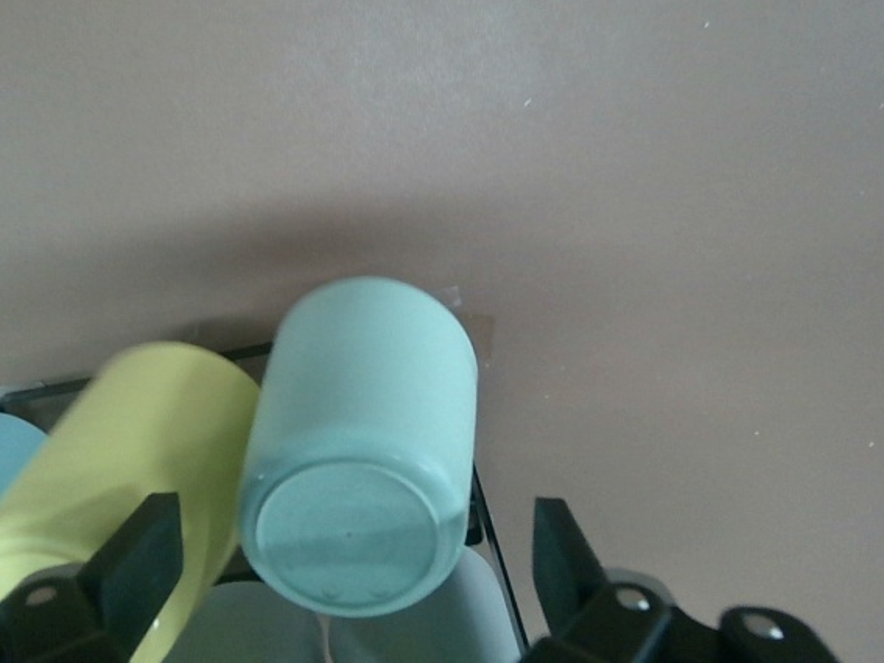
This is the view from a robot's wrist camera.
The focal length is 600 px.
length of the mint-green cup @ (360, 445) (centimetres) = 10.2
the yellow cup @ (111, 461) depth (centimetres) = 16.9
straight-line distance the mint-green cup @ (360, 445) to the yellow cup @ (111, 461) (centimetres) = 7.5
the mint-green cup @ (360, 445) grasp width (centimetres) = 6.3
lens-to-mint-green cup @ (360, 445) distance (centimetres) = 15.2
